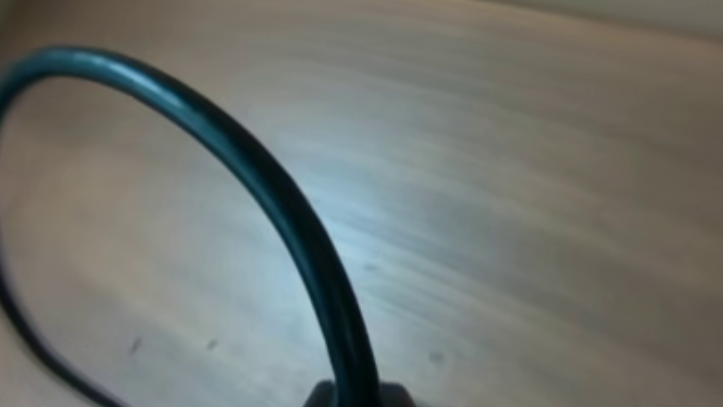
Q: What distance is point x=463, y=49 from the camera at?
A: Approx. 0.511 m
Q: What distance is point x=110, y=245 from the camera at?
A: Approx. 0.585 m
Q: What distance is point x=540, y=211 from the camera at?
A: Approx. 0.433 m
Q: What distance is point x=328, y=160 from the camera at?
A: Approx. 0.523 m
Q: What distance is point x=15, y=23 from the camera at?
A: Approx. 0.812 m
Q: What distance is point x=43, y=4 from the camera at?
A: Approx. 0.803 m
